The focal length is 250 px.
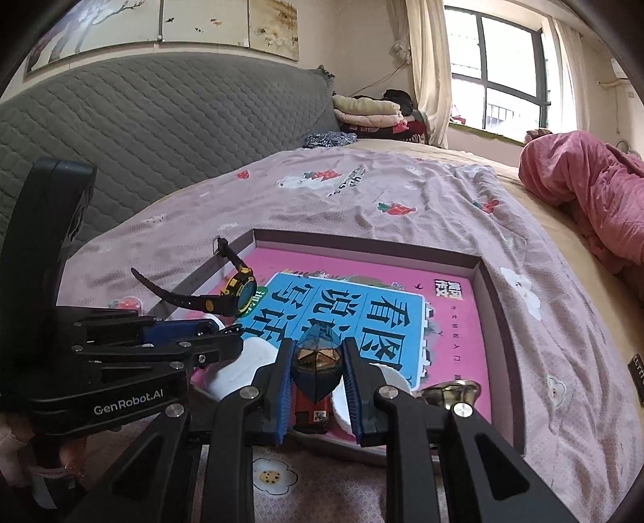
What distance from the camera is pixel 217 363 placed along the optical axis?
0.518ft

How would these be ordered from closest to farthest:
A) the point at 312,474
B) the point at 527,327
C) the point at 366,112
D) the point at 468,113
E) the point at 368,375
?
1. the point at 368,375
2. the point at 312,474
3. the point at 527,327
4. the point at 366,112
5. the point at 468,113

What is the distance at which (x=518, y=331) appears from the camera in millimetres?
184

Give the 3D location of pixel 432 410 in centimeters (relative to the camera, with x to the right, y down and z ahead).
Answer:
(3.8, 4.3, 6.9)

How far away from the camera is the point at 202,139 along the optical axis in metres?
0.687

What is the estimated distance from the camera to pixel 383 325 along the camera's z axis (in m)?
0.209

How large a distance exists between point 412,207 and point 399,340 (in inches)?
12.80

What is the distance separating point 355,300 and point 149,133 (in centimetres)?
75.9

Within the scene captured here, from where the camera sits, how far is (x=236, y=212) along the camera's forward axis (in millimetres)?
451

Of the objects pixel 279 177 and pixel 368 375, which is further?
pixel 279 177

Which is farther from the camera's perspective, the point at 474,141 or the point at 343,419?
the point at 474,141

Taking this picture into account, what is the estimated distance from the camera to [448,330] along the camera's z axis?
0.197 m

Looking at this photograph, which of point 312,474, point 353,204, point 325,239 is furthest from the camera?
point 353,204

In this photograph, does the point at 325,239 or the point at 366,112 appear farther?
the point at 366,112

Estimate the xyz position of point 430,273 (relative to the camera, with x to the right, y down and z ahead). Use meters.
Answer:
(0.129, -0.010, 0.268)

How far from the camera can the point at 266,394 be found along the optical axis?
7.7 centimetres

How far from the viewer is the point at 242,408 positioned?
6.8 cm

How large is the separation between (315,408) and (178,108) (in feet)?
2.955

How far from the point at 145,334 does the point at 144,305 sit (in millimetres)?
156

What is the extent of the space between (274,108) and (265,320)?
116.3 cm

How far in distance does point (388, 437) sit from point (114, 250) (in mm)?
514

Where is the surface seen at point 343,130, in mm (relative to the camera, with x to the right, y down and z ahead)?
(178, -1147, 1625)

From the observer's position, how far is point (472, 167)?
66.7cm
